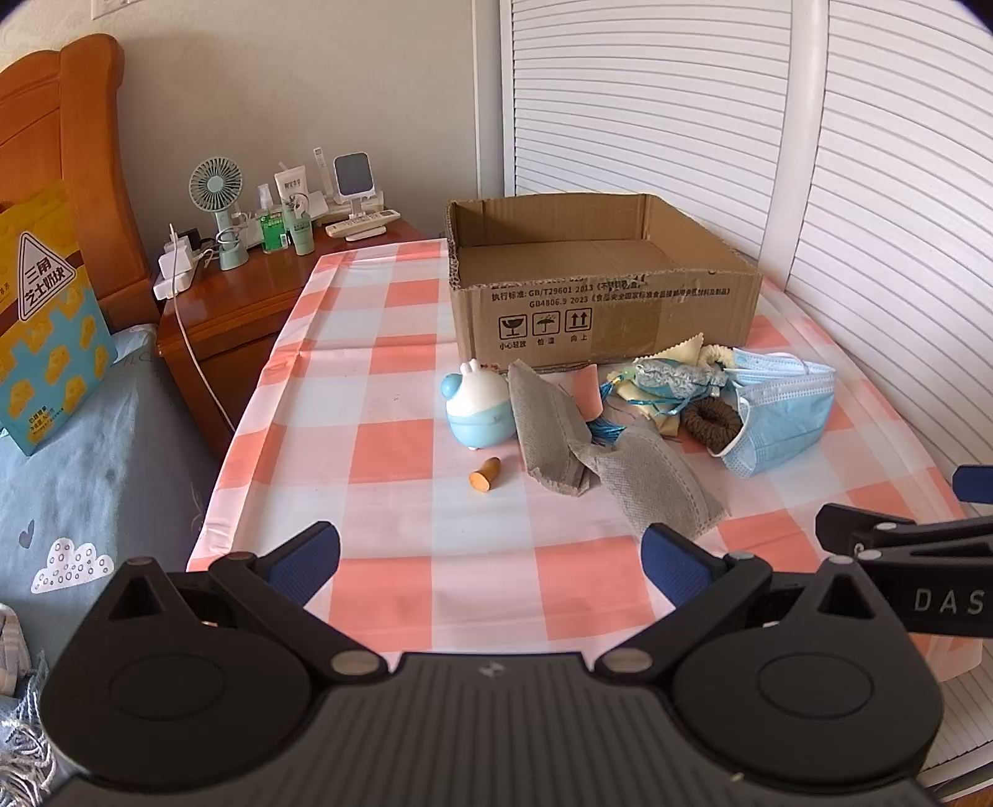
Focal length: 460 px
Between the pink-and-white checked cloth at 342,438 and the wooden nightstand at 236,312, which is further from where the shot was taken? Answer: the wooden nightstand
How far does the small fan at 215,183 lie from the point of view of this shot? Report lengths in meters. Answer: 0.632 m
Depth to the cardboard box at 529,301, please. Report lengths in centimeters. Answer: 31.3 cm
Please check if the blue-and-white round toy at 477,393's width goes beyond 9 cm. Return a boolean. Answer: false
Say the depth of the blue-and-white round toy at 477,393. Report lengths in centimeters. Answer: 27.7 cm
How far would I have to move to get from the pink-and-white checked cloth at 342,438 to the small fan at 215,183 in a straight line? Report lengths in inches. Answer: 25.8 in
